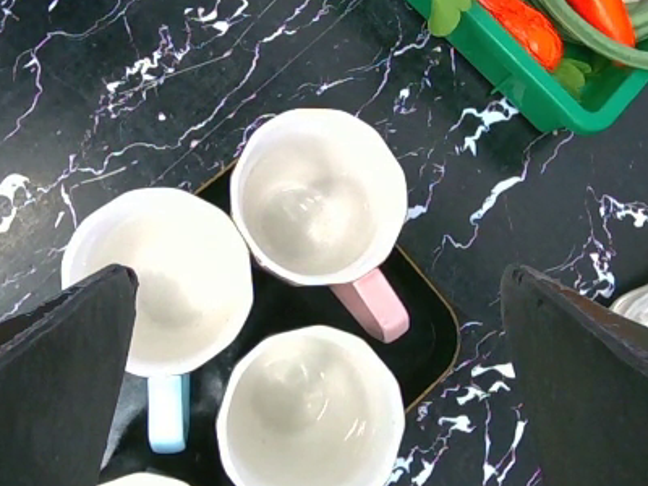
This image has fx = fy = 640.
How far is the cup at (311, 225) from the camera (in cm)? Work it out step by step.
Actual size ≈ 7.6 cm
Edge pixels: (237, 226), (402, 224)
Size in the image = √((402 − 237)² + (226 − 224)²) = 165 px
Depth = focal length × actual size / size in the image = 640 × 7.6 / 165 = 29.5 cm
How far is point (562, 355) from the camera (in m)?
0.112
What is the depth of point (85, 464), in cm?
11.7
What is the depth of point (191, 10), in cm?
42.2
